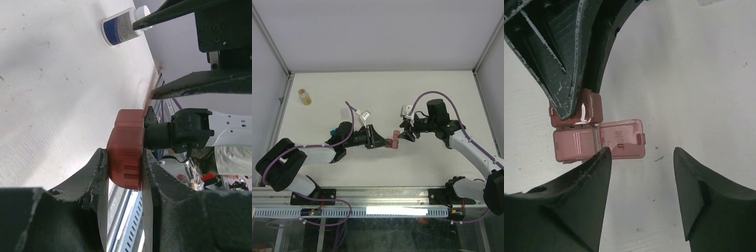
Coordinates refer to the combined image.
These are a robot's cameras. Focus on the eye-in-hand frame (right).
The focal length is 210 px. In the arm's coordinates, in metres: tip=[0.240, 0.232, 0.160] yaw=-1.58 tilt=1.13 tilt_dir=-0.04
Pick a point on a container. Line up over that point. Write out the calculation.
Container: pixel (599, 137)
Going straight down, the gripper lands at: (642, 153)
Gap right in the picture ≈ -0.034 m
Gap up in the picture ≈ 0.013 m
Picture right, in the arm's axes = (cos(yaw), sin(yaw)) = (cos(-1.58), sin(-1.58)) = (-0.009, -1.000)
Picture up, in the arm's axes = (-sin(yaw), cos(yaw)) = (1.000, -0.009)
Move = gap right × picture right + gap up × picture up = -0.034 × (-0.009, -1.000) + 0.013 × (1.000, -0.009) = (0.013, 0.034) m
Target = tip + move = (0.240, 0.232) + (0.013, 0.034) = (0.253, 0.266) m
Length of the move = √(0.013² + 0.034²) = 0.036 m
Lined up before the move (within 0.02 m)? 0.036 ≥ 0.02, so no
